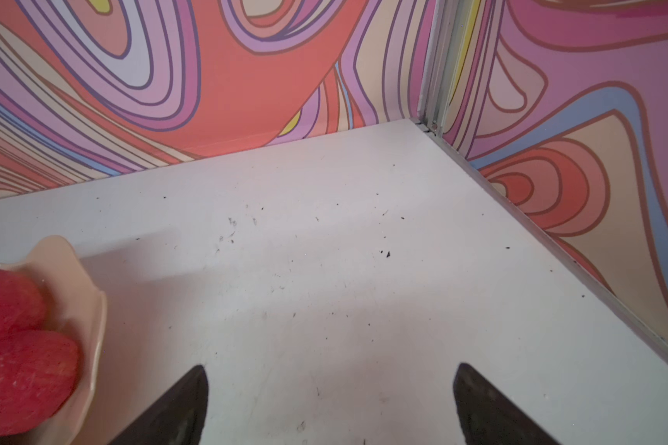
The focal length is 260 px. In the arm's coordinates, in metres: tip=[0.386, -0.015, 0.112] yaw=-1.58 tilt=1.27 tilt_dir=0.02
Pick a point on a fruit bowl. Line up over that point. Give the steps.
Fruit bowl: at (77, 301)
Going straight down, the gripper lands at: (338, 437)
Offset right in the image ≈ -0.194 m
Offset up in the image ≈ 0.075 m
Image right, in the arm's axes = (cos(yaw), sin(yaw)) = (cos(-1.58), sin(-1.58)) = (-0.009, -1.000)
Image up, in the arm's axes = (-sin(yaw), cos(yaw)) = (1.000, -0.009)
Move = offset right × image right + offset up × image up = -0.194 × (-0.009, -1.000) + 0.075 × (1.000, -0.009) = (0.077, 0.193) m
Goal = tip + move = (0.386, -0.015) + (0.077, 0.193) = (0.463, 0.178) m
Length of the move = √(0.077² + 0.193²) = 0.208 m
Already lined up (within 0.02 m)? 0.208 ≥ 0.02, so no
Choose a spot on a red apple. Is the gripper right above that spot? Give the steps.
Red apple: at (23, 369)
Going straight down, the gripper lands at: (338, 437)
Offset right in the image ≈ -0.183 m
Offset up in the image ≈ 0.025 m
Image right, in the arm's axes = (cos(yaw), sin(yaw)) = (cos(-1.58), sin(-1.58)) = (-0.009, -1.000)
Image up, in the arm's axes = (-sin(yaw), cos(yaw)) = (1.000, -0.009)
Move = offset right × image right + offset up × image up = -0.183 × (-0.009, -1.000) + 0.025 × (1.000, -0.009) = (0.027, 0.183) m
Goal = tip + move = (0.386, -0.015) + (0.027, 0.183) = (0.413, 0.168) m
Length of the move = √(0.027² + 0.183²) = 0.185 m
Lined up (within 0.02 m)? 0.185 ≥ 0.02, so no
